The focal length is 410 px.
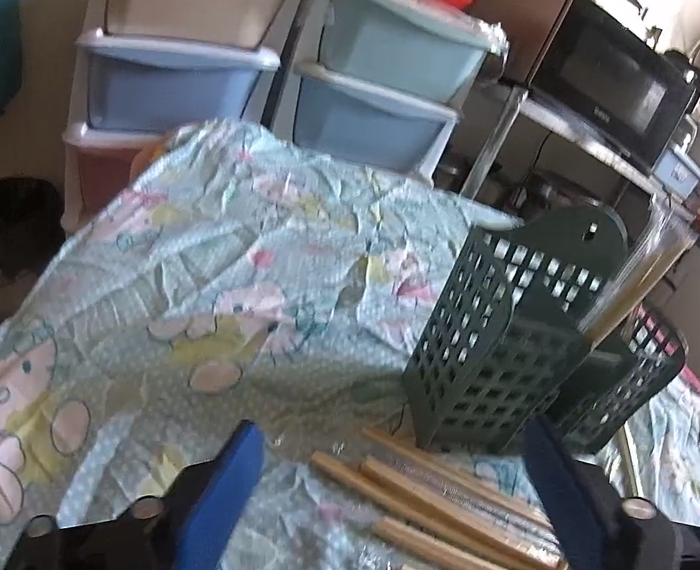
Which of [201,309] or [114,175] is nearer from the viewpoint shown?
[201,309]

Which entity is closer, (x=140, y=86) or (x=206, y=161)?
(x=206, y=161)

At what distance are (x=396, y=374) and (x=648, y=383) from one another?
185 millimetres

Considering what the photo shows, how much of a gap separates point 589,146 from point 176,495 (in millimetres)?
990

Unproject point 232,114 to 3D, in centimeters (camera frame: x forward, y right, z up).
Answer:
(62.8, -20.0, 28.7)

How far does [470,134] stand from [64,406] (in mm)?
1218

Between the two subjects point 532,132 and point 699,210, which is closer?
point 532,132

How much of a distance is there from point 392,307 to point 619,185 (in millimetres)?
1694

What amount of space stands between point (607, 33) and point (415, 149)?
0.497 m

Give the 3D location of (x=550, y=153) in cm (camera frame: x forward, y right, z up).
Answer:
(126.4, 68.7, 47.9)

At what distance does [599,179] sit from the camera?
143.2 cm

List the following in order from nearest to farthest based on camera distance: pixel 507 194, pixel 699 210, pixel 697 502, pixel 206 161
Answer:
pixel 697 502, pixel 206 161, pixel 507 194, pixel 699 210

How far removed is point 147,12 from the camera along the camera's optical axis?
45.9 cm

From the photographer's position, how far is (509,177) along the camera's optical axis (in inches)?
45.70

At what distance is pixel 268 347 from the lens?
256 mm

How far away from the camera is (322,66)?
61.1cm

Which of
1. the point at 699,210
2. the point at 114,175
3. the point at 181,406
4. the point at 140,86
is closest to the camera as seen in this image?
the point at 181,406

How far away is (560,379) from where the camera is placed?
0.674 feet

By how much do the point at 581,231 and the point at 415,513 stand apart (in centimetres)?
20.0

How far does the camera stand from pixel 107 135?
1.802 ft

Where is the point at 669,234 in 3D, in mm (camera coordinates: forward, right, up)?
(120, 120, 23)

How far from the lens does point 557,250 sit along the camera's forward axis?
0.239m

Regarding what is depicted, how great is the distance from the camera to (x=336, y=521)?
0.176 meters
